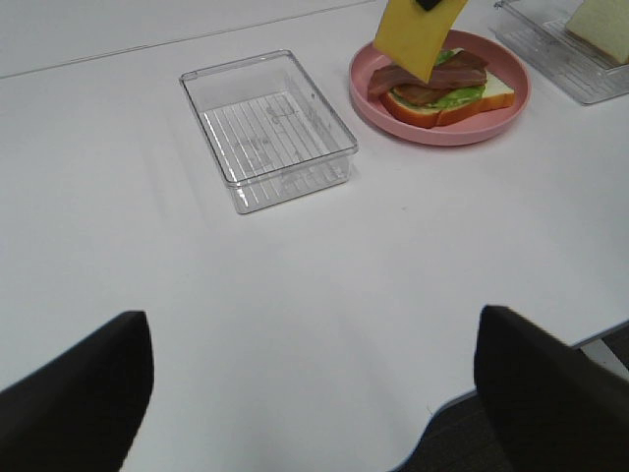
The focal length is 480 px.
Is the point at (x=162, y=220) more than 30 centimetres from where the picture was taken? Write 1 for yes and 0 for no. 1
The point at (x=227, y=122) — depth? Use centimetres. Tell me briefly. Depth: 56.6 centimetres.
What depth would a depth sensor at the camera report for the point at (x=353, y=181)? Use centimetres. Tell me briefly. Roughly 50.3 centimetres.
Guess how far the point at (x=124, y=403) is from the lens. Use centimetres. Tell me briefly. Depth: 10.3 centimetres.
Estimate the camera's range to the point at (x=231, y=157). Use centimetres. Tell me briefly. About 52.7 centimetres from the camera.
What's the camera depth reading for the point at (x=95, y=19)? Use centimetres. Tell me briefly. Roughly 71.9 centimetres.
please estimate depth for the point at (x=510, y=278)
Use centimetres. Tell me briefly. Roughly 42.4 centimetres from the viewpoint.
